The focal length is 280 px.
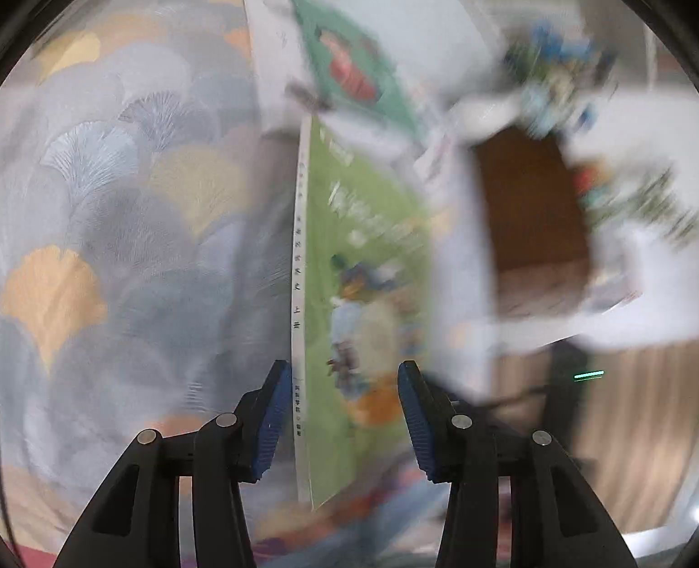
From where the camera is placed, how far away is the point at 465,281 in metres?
0.380

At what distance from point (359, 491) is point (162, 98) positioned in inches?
11.68

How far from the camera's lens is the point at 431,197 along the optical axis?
0.322 meters

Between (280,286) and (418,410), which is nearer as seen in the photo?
(418,410)

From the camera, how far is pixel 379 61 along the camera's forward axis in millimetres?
295

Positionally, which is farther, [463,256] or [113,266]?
[463,256]

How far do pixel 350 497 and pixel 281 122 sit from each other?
276mm

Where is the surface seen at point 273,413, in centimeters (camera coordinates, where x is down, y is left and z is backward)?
(4.3, 2.5, -8.5)

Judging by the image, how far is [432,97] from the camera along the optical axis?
0.437 m

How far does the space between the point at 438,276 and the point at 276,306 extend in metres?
0.212

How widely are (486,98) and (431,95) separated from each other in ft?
0.361

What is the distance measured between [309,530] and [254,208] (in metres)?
0.217

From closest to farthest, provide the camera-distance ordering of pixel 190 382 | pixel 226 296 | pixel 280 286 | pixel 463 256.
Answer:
pixel 190 382 < pixel 226 296 < pixel 280 286 < pixel 463 256

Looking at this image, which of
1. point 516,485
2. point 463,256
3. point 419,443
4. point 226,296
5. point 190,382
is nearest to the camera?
point 516,485

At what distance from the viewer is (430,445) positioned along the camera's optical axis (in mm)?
68

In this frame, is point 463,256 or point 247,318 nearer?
point 247,318

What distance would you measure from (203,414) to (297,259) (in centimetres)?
8.8

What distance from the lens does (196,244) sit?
0.121m

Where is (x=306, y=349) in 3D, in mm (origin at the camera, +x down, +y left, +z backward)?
(28, 18, -118)

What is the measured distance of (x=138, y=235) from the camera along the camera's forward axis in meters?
0.099

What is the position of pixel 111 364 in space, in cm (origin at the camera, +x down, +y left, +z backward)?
(3.3, 10.1, -8.3)

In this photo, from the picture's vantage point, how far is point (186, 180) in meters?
0.117

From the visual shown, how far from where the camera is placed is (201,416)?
110mm
